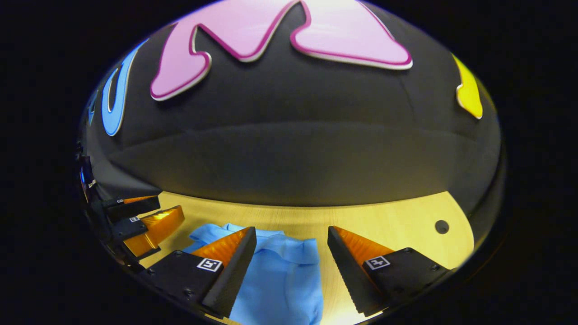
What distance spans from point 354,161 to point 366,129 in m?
0.061

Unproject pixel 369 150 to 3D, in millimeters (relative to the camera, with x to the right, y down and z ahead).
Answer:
(112, -25, 181)

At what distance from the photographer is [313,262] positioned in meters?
0.197

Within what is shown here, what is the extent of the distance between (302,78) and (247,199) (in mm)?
292

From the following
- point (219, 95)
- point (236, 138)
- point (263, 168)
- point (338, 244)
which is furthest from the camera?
point (263, 168)

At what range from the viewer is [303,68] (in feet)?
0.372

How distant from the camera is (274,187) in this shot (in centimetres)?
26.3

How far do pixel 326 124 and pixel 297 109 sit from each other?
3.9 centimetres

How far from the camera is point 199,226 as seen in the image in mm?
296

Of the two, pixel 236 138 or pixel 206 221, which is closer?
pixel 236 138

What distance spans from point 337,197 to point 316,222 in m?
0.078

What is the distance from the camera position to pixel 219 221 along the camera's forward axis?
312 mm

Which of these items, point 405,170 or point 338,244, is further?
point 405,170

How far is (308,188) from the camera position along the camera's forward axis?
259mm

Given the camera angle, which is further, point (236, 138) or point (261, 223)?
point (261, 223)

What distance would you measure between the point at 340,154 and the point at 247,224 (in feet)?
0.875

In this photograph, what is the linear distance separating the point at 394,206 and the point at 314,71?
0.369 meters

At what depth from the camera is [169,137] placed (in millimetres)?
181

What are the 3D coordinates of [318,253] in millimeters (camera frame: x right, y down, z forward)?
(53, 183, 220)

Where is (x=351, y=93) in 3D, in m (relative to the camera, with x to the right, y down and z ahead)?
(0.067, -0.090, 0.127)

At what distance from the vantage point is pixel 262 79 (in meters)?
0.124

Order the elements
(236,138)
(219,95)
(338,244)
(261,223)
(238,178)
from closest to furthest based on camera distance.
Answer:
(338,244)
(219,95)
(236,138)
(238,178)
(261,223)

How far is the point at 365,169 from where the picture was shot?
210 millimetres
